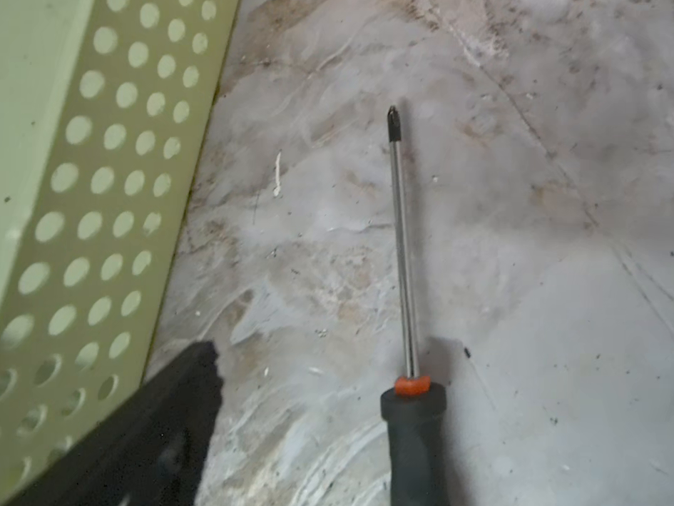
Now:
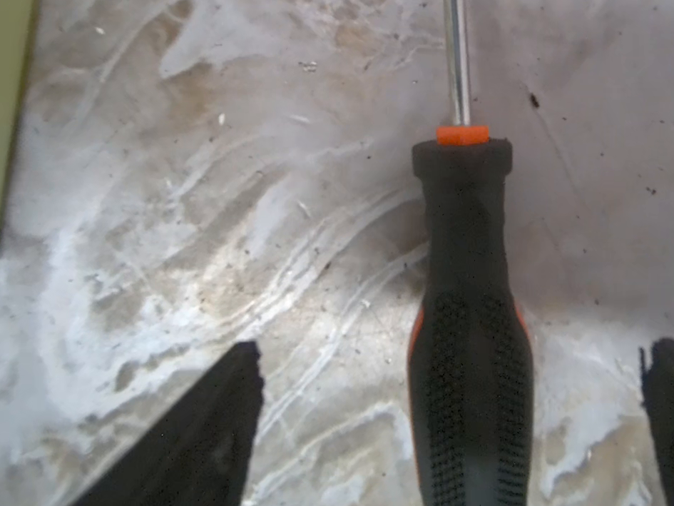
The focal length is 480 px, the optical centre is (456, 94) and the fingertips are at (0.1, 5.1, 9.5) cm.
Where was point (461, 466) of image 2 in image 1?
out of view
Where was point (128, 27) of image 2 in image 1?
[214, 310]
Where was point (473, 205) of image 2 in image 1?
[419, 439]
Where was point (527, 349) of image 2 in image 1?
out of view
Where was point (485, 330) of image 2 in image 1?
out of view
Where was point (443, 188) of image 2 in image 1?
[399, 426]
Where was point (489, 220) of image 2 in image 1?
[431, 451]
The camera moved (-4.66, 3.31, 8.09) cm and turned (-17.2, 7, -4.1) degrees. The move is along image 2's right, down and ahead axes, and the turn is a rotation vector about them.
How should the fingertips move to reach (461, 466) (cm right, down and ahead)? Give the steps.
In image 1: out of view, so can't triangulate
Depth ≈ 10.4 cm
Right of the camera ≈ 0.1 cm
Down from the camera ≈ 7.5 cm
Offset = (right, down, depth) − fingertips = (0.1, 7.5, 10.4) − (0.1, 5.1, 9.5) = (0.0, 2.4, 0.9) cm
Between the fingers? no
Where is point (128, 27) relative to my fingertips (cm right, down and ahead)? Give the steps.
In image 1: (214, 310)
Lens distortion: small, but non-square pixels can throw off triangulation
Depth ≈ 13.2 cm
Right of the camera = (x − centre x) × depth / focal length = (128 − 456) × 13.2 / 480 = -9.0 cm
Down from the camera = (y − centre y) × depth / focal length = (27 − 94) × 13.2 / 480 = -1.8 cm
Offset = (right, down, depth) − fingertips = (-9.0, -1.8, 13.2) − (0.1, 5.1, 9.5) = (-9.1, -6.9, 3.7) cm
Between the fingers? no
